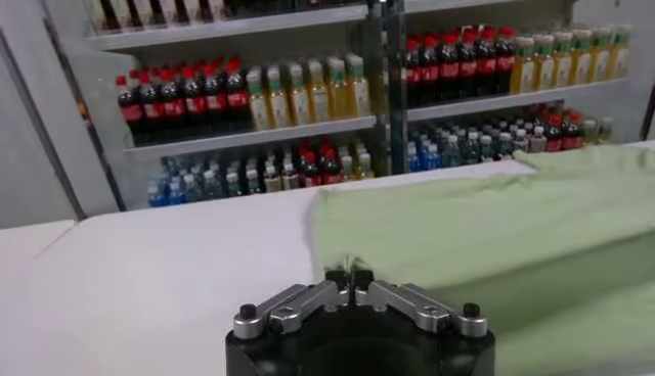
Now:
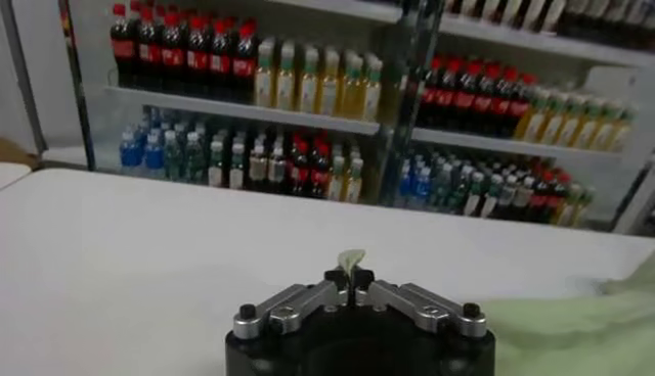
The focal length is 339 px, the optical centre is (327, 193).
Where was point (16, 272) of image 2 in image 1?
[84, 295]
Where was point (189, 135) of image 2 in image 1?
[206, 173]
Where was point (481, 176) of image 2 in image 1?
[489, 138]
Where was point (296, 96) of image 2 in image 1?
[291, 112]
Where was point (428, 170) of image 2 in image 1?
[434, 146]
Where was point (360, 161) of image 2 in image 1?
[367, 156]
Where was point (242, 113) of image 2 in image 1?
[247, 141]
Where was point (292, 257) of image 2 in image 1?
[302, 236]
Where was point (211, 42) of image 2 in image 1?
[204, 85]
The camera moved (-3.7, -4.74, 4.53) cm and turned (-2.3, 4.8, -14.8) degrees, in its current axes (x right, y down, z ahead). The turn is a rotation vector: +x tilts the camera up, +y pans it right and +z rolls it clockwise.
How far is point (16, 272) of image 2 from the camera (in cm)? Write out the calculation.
Match in image 1: (84, 295)
Lens distortion: small
Without the rotation = (84, 295) rotated by (2.3, -4.8, 14.8) degrees = (23, 214)
Shift in y = 214 - 272 = -58 px
Pixels from centre = 214 - 193 = 21 px
Depth = (focal length * move down - pixels from centre * move ahead) / shift = (339 * (-4.74) - 21 * 4.53) / (-58) = (-1606.86 - 95.13) / (-58) = -1701.99 / (-58) = 29.3 cm
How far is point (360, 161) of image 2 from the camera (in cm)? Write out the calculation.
Match in image 1: (367, 156)
Lens distortion: small
Without the rotation = (367, 156) rotated by (2.3, -4.8, 14.8) degrees = (349, 150)
Shift in x = 349 - 360 = -11 px
Pixels from centre = 349 - 327 = 22 px
Depth = (focal length * move right - pixels from centre * move ahead) / shift = (339 * (-3.7) - 22 * 4.53) / (-11) = (-1254.3 - 99.66) / (-11) = -1353.96 / (-11) = 123.1 cm
